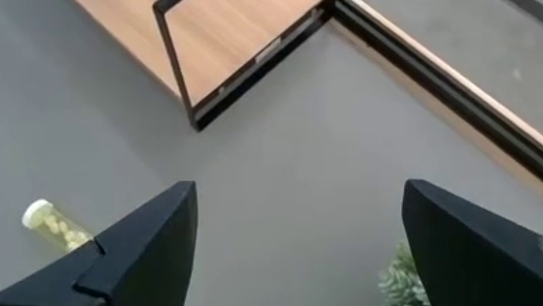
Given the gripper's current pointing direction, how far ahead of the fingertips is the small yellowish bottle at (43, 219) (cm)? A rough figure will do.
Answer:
24cm
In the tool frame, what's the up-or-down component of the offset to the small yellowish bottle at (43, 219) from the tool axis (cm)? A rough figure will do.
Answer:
down: 15cm
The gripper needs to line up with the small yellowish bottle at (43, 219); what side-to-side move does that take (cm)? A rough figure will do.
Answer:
left: 21cm
